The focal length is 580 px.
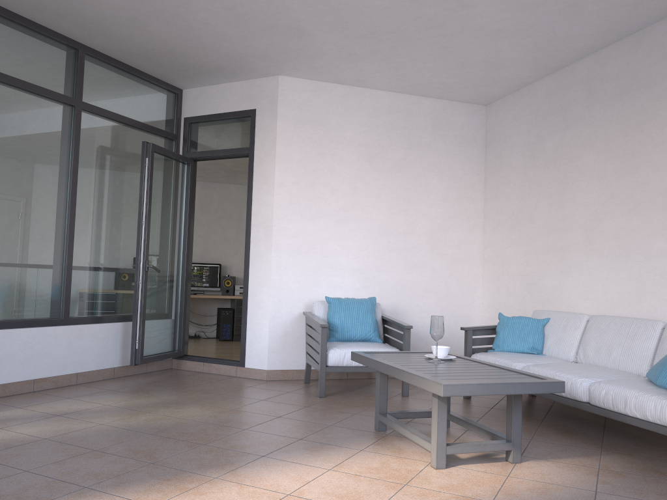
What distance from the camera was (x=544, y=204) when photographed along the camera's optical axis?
5259mm

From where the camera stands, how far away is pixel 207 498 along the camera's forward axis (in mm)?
2464

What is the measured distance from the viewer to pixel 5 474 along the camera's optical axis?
2.66 metres

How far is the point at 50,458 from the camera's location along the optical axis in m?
2.92

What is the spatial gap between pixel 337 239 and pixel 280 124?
124cm

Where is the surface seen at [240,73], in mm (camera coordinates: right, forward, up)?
(-886, 5516, 1689)

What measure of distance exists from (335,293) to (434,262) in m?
1.12

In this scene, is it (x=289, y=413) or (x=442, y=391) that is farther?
(x=289, y=413)

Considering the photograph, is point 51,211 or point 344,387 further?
point 344,387

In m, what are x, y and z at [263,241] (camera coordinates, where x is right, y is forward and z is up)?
(-0.67, 5.49, 0.08)

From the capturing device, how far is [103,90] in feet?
17.0

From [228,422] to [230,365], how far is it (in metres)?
1.81

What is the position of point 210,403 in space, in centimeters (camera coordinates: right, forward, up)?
(-93, 433, -115)

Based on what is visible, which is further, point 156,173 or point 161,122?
point 161,122

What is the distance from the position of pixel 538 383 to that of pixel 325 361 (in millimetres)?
2117

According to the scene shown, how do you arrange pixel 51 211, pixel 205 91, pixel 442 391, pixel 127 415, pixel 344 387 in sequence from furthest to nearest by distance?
pixel 205 91 → pixel 344 387 → pixel 51 211 → pixel 127 415 → pixel 442 391

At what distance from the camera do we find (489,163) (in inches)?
242

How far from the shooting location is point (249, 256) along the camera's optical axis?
5554 mm

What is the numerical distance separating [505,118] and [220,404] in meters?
3.95

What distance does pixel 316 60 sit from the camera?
202 inches

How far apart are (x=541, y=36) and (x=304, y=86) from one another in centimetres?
221

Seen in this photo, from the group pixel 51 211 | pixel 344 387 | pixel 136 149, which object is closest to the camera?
pixel 51 211

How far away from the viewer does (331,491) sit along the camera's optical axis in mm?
2593
